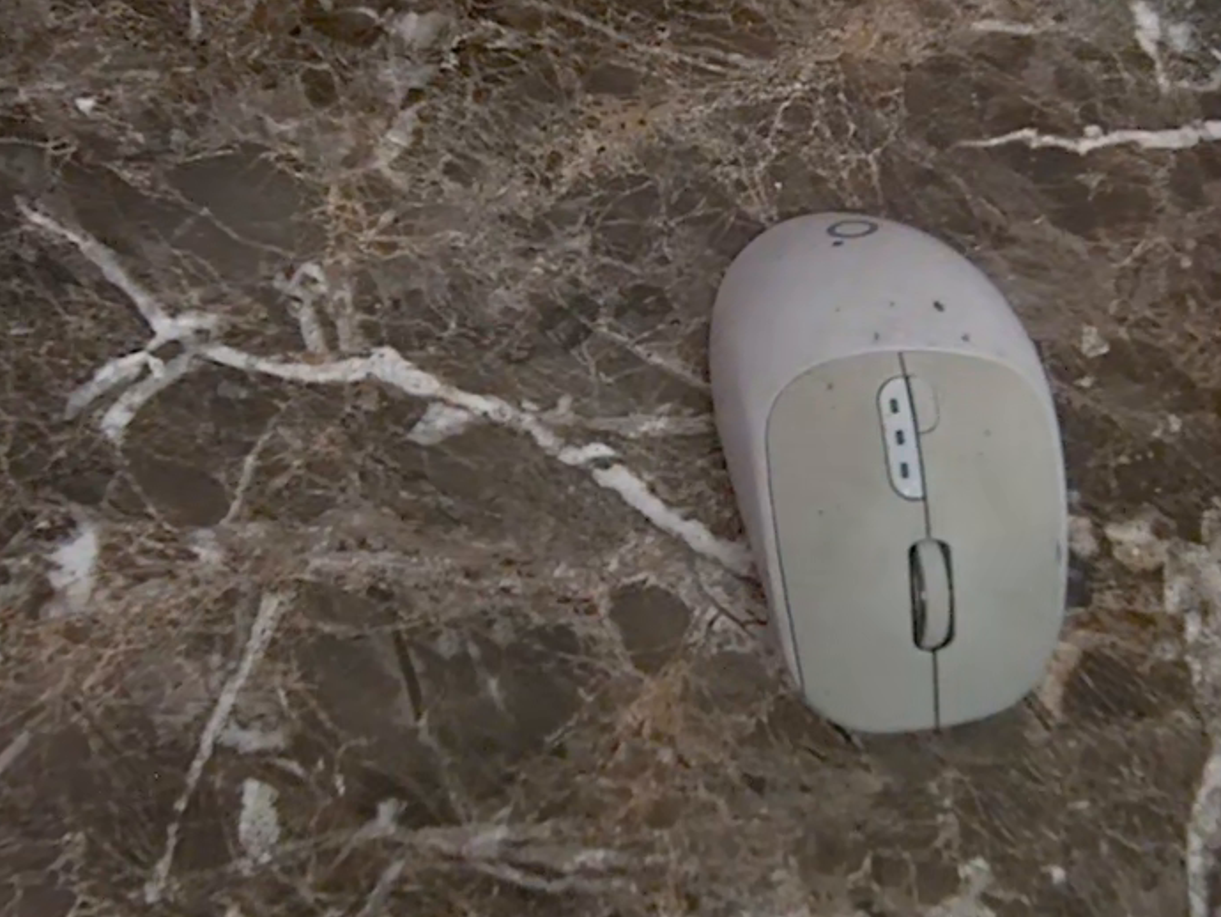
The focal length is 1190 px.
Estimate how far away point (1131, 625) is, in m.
0.252
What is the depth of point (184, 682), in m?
0.226
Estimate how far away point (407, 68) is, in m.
0.284
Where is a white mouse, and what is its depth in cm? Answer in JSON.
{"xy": [883, 406], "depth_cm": 22.5}
